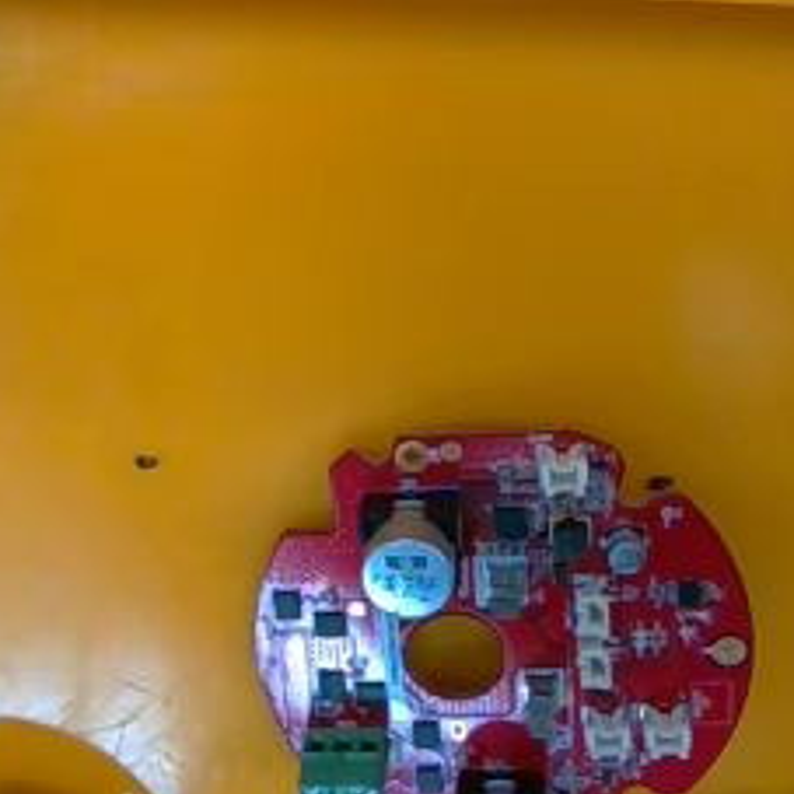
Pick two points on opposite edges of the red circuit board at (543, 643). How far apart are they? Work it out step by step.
Physical size ≈ 9.1 cm
Opposite edges: (256, 607), (749, 669)
Apparent size = sqrt((749 - 256)^2 + (669 - 607)^2) = 497 px
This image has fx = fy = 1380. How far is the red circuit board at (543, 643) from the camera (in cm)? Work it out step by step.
Depth = focal length * physical size / apparent size = 1380 * 9.1 / 497 = 25.3 cm
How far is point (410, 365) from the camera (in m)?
0.244
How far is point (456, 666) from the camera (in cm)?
26.0
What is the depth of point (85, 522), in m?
0.251
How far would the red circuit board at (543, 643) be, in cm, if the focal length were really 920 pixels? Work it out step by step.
Depth = focal length * physical size / apparent size = 920 * 9.1 / 497 = 16.8 cm
